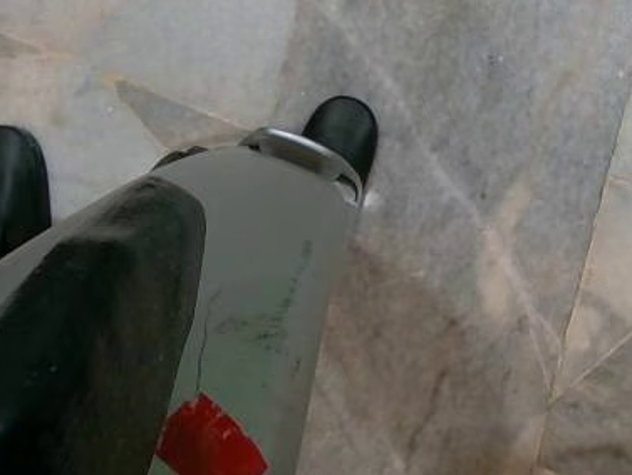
Query: Distance of point column 349, row 423 from the lens?
Options: 47.8 centimeters | 32.5 centimeters | 70.2 centimeters
Result: 70.2 centimeters
Query: Does point column 403, row 232 sit beyond the 100 centimeters mark from the camera?
Options: No | Yes
Result: No
Query: Point column 240, row 54 closer than 100 centimeters to the lens?
Options: Yes | No
Result: Yes
Query: camera to point column 138, row 366 longer than camera to point column 475, row 106?
Options: Yes | No
Result: No
Query: What's the camera depth reading for point column 321, row 126?
Options: 19.9 centimeters | 35.1 centimeters | 62.0 centimeters
Result: 62.0 centimeters
Query: Can you estimate how far point column 349, row 423 is from point column 240, row 54?
Options: 37.6 centimeters | 22.2 centimeters
Result: 37.6 centimeters
Query: Tell me if point column 379, row 378 is beyond 200 centimeters from the camera.
Options: Yes | No
Result: No
Query: How far off is point column 379, row 378 from point column 475, row 106?
Options: 104.3 centimeters | 54.2 centimeters | 28.1 centimeters
Result: 28.1 centimeters
